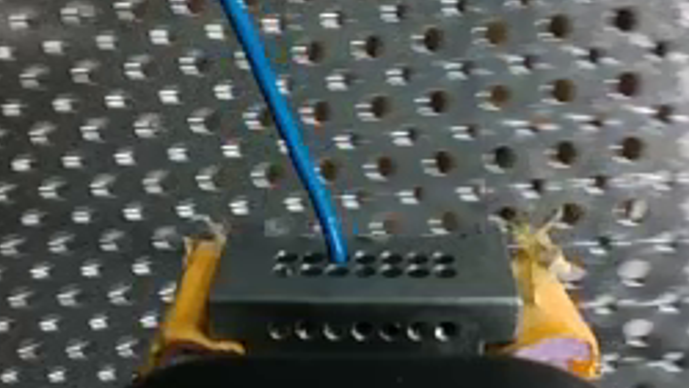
(1) How far does the spot at pixel 447,89 lie from the point of view of this shot?
Solution: 28.4 cm
(2) Range to the spot at pixel 180,260?
Solution: 31.0 cm
(3) the depth at the spot at pixel 144,224?
Solution: 31.1 cm
(4) Quick one: depth of the spot at pixel 141,202?
Solution: 31.1 cm
